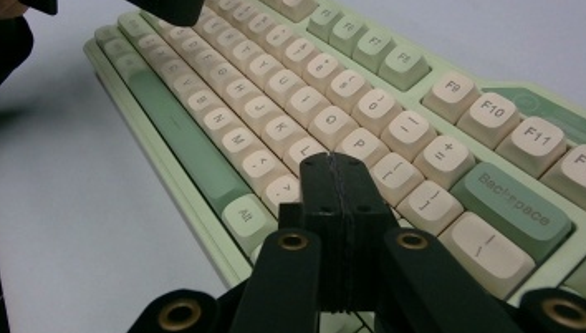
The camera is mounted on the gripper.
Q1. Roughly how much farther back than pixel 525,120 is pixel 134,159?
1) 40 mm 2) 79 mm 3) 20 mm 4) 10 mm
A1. 2

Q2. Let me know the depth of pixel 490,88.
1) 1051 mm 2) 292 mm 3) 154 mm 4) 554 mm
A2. 3

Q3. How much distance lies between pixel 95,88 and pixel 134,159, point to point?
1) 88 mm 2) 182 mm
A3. 1

